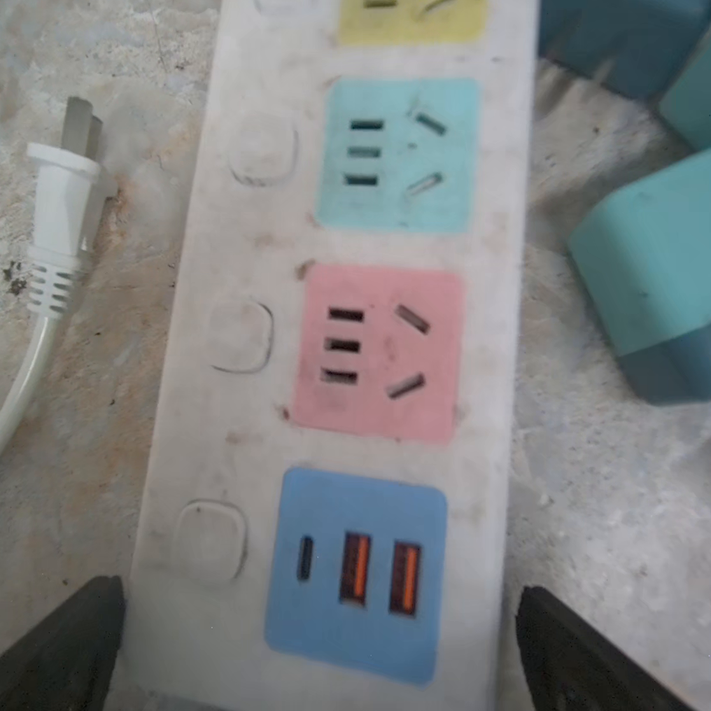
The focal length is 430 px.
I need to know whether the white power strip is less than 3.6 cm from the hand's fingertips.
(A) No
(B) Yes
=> B
